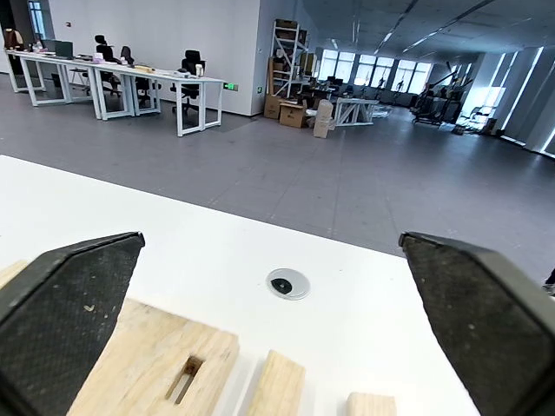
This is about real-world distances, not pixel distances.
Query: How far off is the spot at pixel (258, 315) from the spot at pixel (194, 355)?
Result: Around 3.6 in, point to point.
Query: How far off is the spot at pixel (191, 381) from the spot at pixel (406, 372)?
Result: Around 8.1 in, point to point.
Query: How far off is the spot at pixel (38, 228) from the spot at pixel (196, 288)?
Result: Around 10.1 in, point to point.
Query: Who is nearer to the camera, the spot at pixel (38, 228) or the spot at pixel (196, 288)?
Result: That's the spot at pixel (196, 288).
